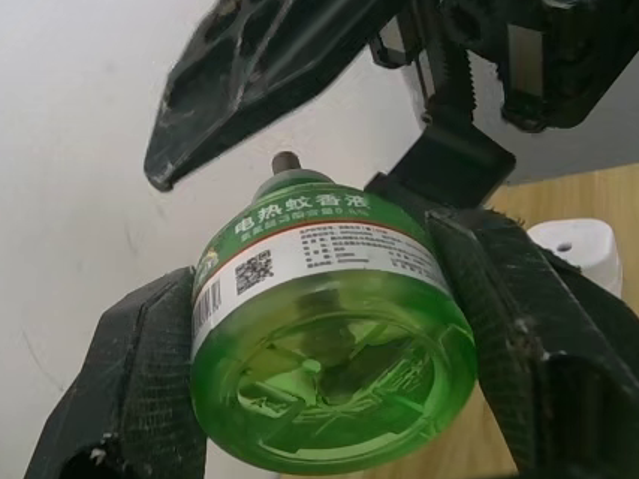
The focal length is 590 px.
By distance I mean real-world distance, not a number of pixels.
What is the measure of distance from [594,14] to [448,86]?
38mm

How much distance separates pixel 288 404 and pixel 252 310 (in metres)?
0.019

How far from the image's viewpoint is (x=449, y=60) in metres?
0.130

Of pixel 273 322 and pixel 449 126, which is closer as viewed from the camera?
pixel 273 322

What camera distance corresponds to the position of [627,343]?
67 millimetres

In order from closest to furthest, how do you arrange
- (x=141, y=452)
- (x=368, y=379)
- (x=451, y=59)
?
(x=141, y=452), (x=368, y=379), (x=451, y=59)

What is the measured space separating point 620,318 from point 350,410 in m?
0.042

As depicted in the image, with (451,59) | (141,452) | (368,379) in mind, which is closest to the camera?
(141,452)

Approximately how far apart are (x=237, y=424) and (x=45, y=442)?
0.031 m

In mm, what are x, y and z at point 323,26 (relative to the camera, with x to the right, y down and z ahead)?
(1, -33, 90)

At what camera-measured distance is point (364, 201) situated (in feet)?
0.312

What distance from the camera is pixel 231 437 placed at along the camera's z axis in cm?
9.1

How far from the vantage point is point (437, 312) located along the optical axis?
84 millimetres

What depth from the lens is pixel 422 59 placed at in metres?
0.134

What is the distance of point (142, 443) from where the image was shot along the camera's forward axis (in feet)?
0.219

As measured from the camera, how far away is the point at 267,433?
9.3cm

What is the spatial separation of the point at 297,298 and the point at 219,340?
0.013 meters

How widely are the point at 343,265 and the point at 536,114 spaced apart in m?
0.065

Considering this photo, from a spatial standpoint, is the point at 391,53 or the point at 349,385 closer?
the point at 349,385

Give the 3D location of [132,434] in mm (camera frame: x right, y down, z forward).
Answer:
(-21, 22, 65)

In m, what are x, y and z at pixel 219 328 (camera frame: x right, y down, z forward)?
(-0.014, 0.012, 0.082)

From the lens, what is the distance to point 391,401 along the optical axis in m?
0.094

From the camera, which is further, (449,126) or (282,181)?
(449,126)
